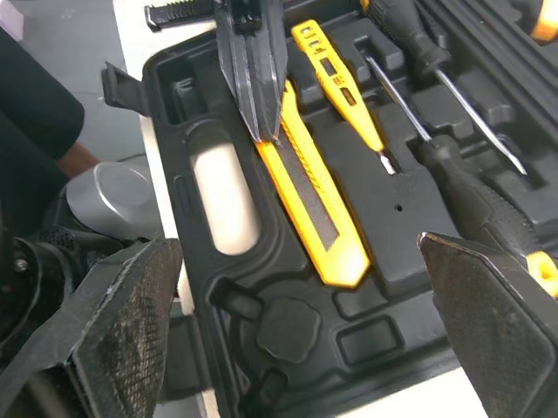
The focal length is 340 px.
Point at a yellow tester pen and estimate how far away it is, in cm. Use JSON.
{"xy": [305, 185], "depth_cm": 17.5}
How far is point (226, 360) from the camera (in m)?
0.142
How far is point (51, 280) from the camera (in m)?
0.236
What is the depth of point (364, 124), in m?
0.182
